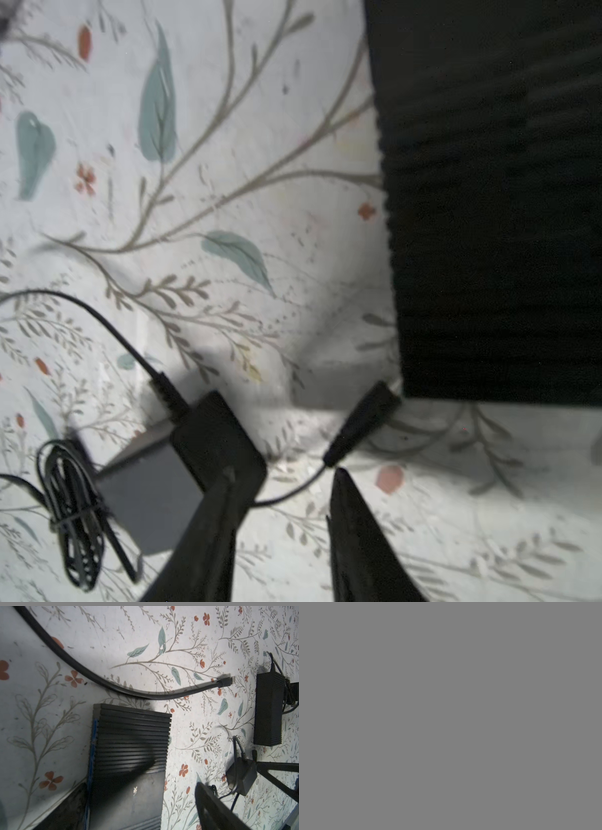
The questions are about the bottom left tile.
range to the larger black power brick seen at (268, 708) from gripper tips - 30.8 cm.
